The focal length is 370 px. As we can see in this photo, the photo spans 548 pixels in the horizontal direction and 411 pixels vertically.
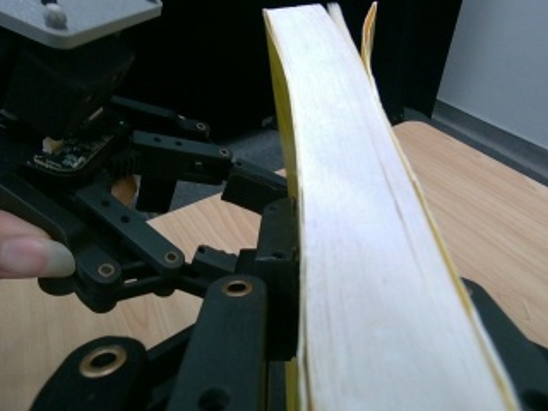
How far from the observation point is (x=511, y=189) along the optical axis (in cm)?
43.8

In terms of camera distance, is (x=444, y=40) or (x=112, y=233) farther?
(x=444, y=40)

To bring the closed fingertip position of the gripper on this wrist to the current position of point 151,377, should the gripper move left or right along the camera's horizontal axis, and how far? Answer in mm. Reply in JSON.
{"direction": "left", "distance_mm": 36}

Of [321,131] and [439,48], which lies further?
[439,48]

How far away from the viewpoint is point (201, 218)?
44.1 centimetres

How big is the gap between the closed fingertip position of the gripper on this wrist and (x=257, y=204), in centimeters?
9.4

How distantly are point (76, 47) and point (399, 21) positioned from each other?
144.4cm

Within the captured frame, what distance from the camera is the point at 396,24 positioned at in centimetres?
135.5

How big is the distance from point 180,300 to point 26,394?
13.3cm

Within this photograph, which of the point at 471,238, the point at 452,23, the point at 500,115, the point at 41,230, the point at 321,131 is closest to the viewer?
the point at 321,131

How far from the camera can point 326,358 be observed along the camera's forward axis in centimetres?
5.4

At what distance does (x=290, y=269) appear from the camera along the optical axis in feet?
0.267

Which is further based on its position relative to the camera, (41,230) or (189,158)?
(189,158)

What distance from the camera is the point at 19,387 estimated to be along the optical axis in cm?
30.4

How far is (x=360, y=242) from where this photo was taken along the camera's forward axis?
6.8cm

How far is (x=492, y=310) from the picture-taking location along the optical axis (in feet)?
0.216

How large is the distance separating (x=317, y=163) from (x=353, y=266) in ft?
0.094

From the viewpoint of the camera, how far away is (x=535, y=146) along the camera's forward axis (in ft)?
4.609

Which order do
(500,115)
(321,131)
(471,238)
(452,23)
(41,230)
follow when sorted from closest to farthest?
(321,131), (41,230), (471,238), (452,23), (500,115)

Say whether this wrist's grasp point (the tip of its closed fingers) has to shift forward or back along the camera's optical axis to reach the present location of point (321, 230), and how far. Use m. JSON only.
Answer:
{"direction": "back", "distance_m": 0.041}

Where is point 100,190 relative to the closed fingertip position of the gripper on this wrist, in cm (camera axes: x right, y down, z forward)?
(-8.3, -1.2, 3.8)

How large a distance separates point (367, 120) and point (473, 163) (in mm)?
461

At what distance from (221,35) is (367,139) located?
1.372m

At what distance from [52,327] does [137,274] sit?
26.7 cm

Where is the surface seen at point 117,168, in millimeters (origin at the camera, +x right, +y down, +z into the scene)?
(-72, -17, 175)

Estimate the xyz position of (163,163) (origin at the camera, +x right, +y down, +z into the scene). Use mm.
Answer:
(-54, -21, 185)

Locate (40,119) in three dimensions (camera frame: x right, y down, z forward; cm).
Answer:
(-8.5, -3.2, 14.0)
